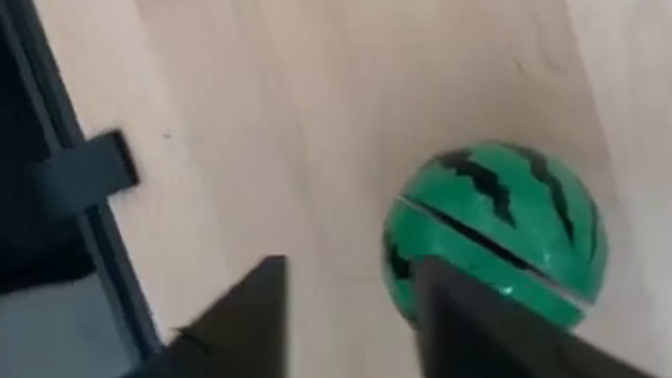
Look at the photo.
left/right + up/down from the gripper's centerline to the black frame rail located at <46, 113>
Use cm. left by 9.0 centimetres; up by 0.1 centimetres
How far should I advance the hand so its fingertips are level with the black frame rail located at <46, 113>? Use cm. ~10.6 centimetres
